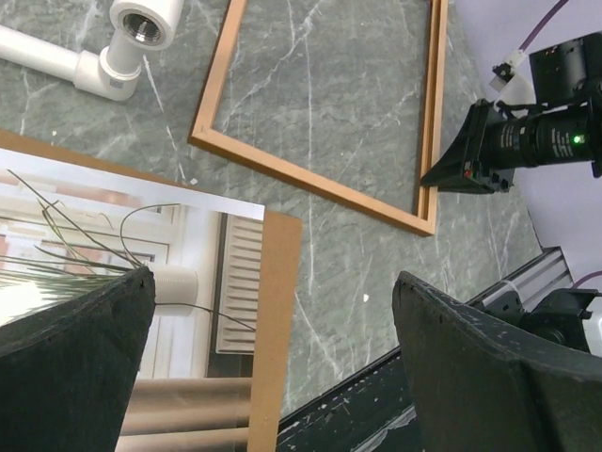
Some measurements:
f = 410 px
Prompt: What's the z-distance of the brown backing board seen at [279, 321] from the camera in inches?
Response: Approximately 16.3 inches

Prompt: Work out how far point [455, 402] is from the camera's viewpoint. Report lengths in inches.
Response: Approximately 3.7 inches

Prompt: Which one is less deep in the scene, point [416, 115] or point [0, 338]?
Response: Point [0, 338]

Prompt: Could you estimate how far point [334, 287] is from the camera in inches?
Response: Approximately 18.6 inches

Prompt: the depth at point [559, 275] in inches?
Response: Approximately 29.6 inches

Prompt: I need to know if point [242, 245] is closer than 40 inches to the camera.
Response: Yes

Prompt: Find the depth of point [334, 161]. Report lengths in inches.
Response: Approximately 20.2 inches

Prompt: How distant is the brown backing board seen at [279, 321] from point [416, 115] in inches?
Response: Approximately 15.3 inches

